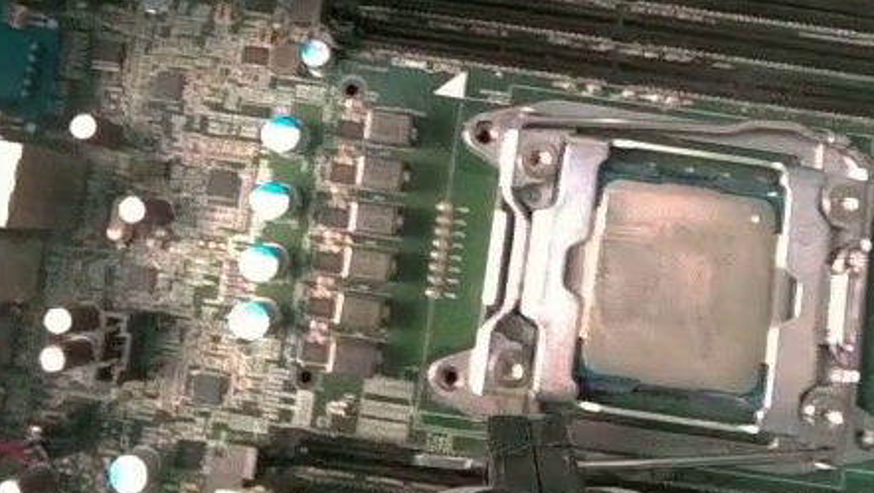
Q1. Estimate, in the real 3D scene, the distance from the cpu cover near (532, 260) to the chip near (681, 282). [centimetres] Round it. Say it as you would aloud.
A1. three centimetres

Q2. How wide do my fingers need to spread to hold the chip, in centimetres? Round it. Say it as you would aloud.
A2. four centimetres

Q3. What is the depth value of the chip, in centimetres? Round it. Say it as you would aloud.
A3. seventeen centimetres

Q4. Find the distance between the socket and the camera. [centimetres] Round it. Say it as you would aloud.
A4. eighteen centimetres

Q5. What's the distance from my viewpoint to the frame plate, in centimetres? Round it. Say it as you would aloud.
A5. seventeen centimetres

